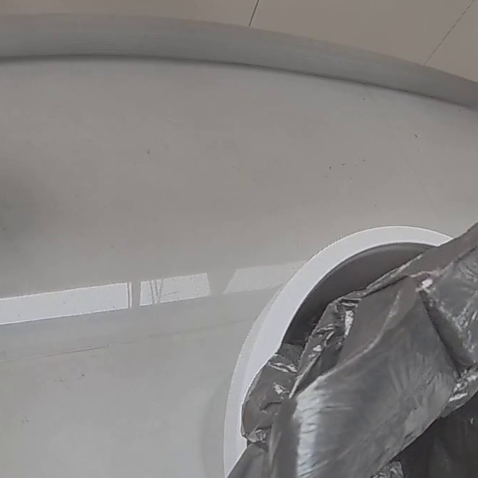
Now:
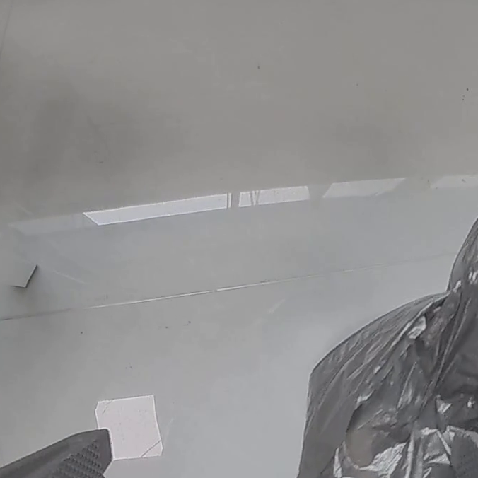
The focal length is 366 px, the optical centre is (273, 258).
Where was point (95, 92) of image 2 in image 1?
[4, 168]
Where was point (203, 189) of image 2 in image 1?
[97, 256]
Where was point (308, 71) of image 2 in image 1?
[192, 157]
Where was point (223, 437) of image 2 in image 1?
out of view
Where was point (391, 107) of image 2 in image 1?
[264, 185]
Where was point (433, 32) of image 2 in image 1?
[301, 123]
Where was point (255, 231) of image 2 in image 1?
[144, 292]
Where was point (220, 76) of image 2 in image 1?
[116, 159]
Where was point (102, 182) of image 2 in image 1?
[5, 248]
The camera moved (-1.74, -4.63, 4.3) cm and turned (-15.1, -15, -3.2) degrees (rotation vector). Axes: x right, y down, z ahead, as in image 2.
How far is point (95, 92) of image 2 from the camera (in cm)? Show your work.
In image 1: (4, 168)
Lens distortion: too large to triangulate
Depth ~ 37.0 cm
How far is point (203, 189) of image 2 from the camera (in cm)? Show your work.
In image 1: (97, 256)
Lens distortion: too large to triangulate
Depth ~ 36.4 cm
